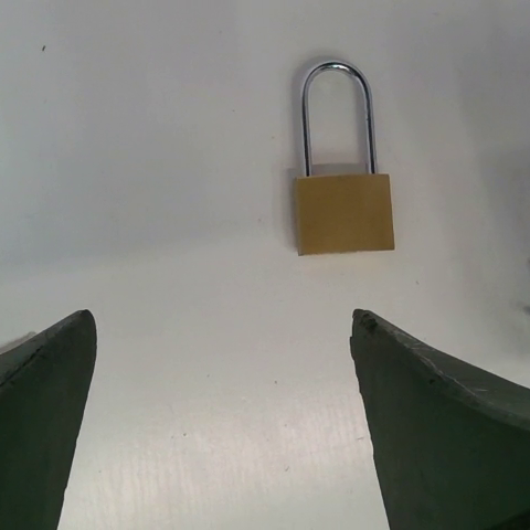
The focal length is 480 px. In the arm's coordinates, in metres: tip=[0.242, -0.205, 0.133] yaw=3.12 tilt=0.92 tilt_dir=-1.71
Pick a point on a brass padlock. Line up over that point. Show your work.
Brass padlock: at (343, 201)
Where the gripper would land: (191, 305)
Error right in the image ~ 0.086 m
Error up in the image ~ 0.059 m
Image right, in the arm's axes = (cos(yaw), sin(yaw)) = (cos(3.12), sin(3.12)) = (-1.000, 0.022)
Image up, in the arm's axes = (-sin(yaw), cos(yaw)) = (-0.022, -1.000)
Move = error right * image right + error up * image up = 0.086 * (-1.000, 0.022) + 0.059 * (-0.022, -1.000) = (-0.087, -0.057) m
New position = tip + move = (0.242, -0.205) + (-0.087, -0.057) = (0.155, -0.262) m
Distance to move = sqrt((-0.087)**2 + (-0.057)**2) = 0.104 m
Lined up already (within 0.02 m)? 0.104 >= 0.02, so no
